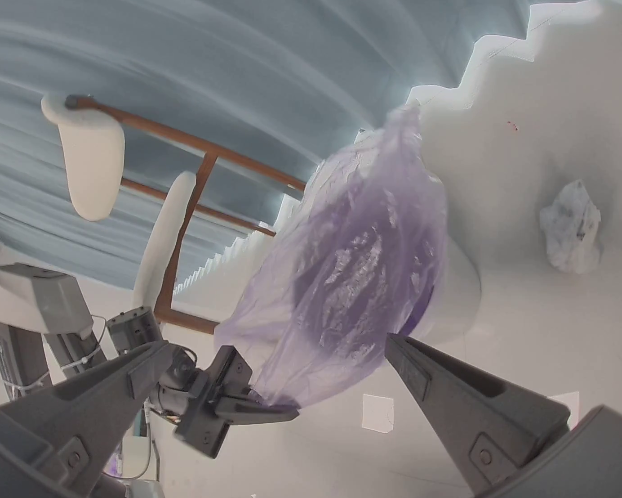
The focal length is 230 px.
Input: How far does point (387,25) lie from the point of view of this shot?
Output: 34 cm
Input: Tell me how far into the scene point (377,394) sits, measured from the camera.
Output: 39 cm
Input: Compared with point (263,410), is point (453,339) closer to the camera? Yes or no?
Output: no
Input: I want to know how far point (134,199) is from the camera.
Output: 80 cm
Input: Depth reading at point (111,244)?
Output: 130 cm
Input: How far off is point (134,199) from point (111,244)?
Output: 85 cm
